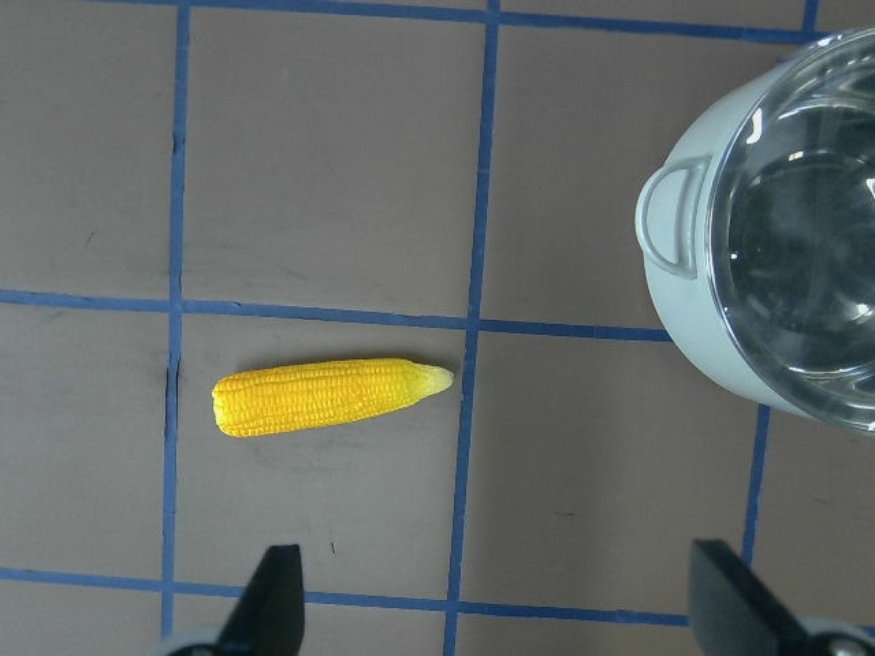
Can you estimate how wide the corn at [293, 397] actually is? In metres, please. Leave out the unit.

0.046

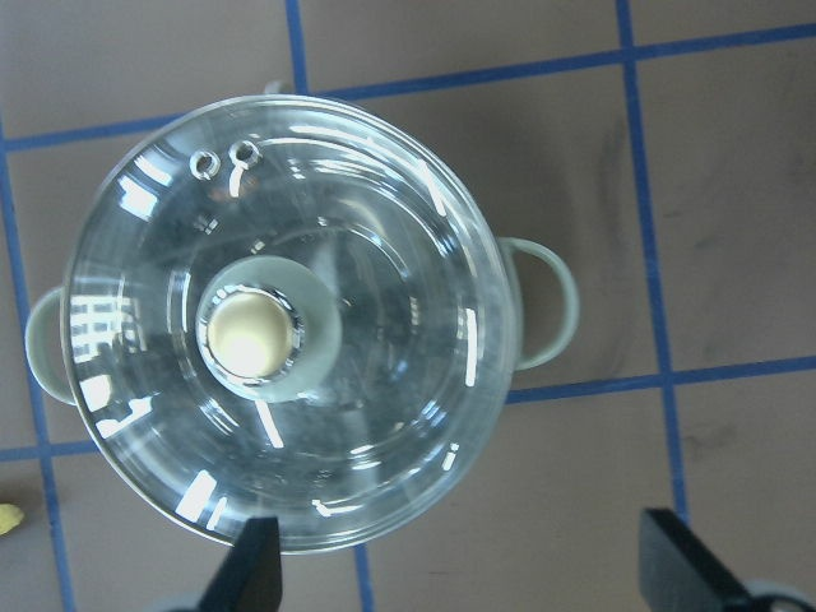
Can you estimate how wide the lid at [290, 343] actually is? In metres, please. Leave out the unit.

0.246

